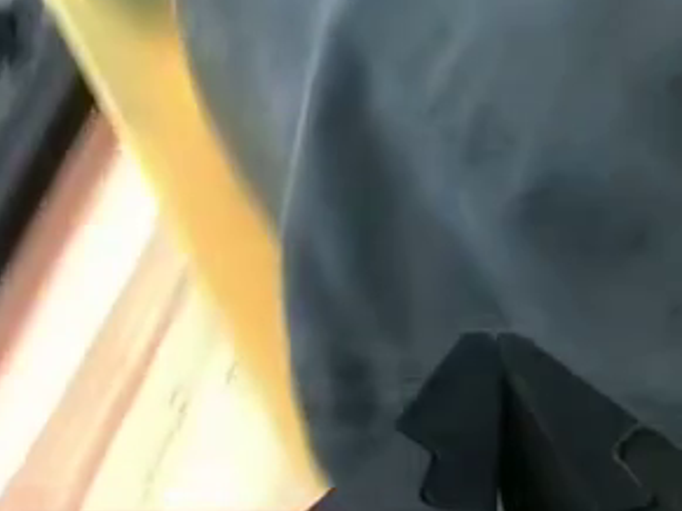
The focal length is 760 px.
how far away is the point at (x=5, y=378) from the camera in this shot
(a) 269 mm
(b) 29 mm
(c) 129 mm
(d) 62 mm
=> (a)
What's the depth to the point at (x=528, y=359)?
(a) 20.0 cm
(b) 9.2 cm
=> (b)
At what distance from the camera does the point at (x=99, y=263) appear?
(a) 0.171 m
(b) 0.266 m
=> (b)
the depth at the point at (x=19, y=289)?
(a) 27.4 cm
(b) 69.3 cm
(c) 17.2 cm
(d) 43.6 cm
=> (a)
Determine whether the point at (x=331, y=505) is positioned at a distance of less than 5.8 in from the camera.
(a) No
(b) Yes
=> (b)
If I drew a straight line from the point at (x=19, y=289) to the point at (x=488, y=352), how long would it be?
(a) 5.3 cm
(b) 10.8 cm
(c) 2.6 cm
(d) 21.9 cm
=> (d)
